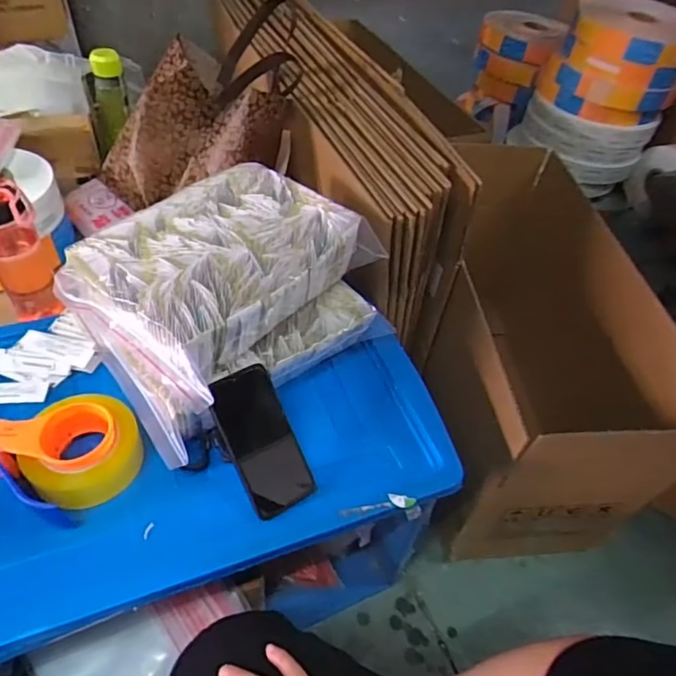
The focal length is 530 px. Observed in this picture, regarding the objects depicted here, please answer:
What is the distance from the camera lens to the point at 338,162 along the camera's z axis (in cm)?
85.3

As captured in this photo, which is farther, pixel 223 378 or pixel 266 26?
pixel 266 26

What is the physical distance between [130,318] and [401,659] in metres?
0.749

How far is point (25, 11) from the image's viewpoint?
129.6 centimetres

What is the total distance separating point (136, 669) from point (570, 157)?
2137 millimetres

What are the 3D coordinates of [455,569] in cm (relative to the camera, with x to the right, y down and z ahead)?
(23.4, 45.8, 105.6)

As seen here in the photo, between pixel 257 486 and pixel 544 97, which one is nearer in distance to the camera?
pixel 257 486

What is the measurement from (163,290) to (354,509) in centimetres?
32.2

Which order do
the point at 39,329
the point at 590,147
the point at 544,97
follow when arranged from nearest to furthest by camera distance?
1. the point at 39,329
2. the point at 590,147
3. the point at 544,97

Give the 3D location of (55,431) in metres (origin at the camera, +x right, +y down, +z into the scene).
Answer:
(-0.329, 0.109, 0.622)

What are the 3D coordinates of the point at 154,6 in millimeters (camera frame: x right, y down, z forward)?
(-543, -981, 1574)

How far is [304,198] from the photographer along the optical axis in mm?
710

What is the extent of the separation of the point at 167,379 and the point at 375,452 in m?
0.282

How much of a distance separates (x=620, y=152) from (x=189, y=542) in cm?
199.9

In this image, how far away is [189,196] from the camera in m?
0.704

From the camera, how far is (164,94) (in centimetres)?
88.8

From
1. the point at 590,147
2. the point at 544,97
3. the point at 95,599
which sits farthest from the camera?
the point at 544,97

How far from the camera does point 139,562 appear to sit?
0.572 meters

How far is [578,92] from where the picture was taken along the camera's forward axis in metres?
2.184

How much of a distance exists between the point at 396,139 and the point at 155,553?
72.8cm

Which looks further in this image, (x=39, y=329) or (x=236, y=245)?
(x=39, y=329)

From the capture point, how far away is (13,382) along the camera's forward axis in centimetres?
69.8

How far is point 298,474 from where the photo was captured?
0.631 metres
